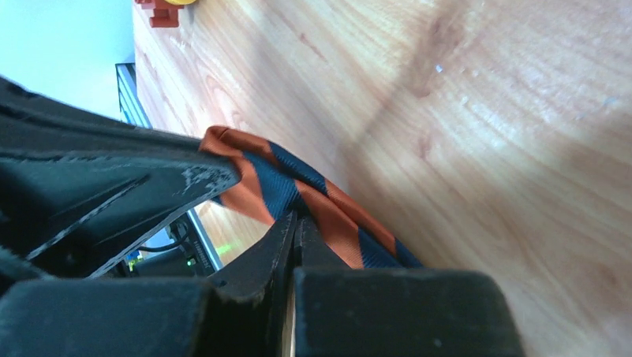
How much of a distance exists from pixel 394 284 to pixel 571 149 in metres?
0.078

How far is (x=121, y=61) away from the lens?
0.476 meters

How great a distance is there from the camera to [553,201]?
0.299 feet

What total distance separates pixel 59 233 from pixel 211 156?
62 millimetres

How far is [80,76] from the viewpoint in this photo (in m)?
0.461

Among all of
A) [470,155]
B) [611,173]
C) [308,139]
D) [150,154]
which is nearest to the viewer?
[611,173]

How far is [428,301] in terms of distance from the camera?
1.27 inches

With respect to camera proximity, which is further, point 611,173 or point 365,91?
point 365,91

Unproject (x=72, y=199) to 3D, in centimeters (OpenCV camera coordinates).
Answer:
(-9.2, 0.8, 12.6)

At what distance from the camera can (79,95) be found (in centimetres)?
48.2

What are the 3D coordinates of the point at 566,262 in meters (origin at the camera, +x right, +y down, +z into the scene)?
(0.068, 0.023, 0.093)

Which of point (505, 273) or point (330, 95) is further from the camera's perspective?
point (330, 95)

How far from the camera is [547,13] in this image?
3.20 inches

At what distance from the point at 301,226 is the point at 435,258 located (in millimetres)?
52

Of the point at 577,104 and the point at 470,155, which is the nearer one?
the point at 577,104

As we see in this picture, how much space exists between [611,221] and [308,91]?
0.120 metres

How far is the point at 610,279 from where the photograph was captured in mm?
86

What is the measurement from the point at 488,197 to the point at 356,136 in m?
0.058

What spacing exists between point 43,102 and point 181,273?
0.271 meters

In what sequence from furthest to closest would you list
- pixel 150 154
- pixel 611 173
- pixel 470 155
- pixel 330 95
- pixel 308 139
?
pixel 308 139
pixel 330 95
pixel 150 154
pixel 470 155
pixel 611 173

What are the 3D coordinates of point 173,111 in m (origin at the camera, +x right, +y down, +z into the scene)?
(-0.141, -0.066, 0.332)

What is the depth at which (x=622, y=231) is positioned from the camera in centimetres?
8.1

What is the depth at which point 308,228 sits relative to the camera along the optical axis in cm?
12.1
